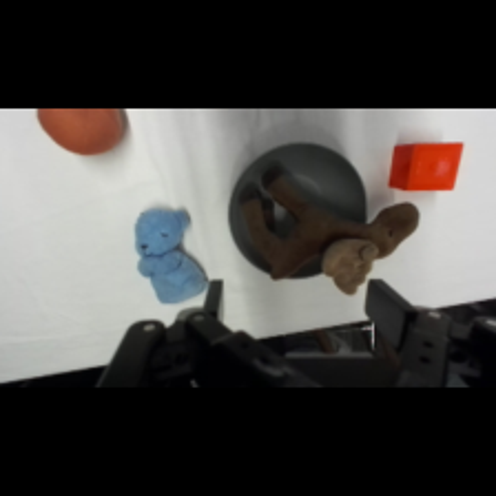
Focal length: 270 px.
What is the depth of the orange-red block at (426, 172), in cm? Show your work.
Actual span ≈ 5.3 cm
Endpoints: (426, 145), (426, 189)
Apparent span = 189 − 145 = 44 px
Distance = focal length × actual span / apparent span = 270 × 5.3 / 44 = 32.5 cm
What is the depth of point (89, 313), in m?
0.482
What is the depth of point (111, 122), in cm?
33.7
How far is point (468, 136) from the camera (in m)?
0.360
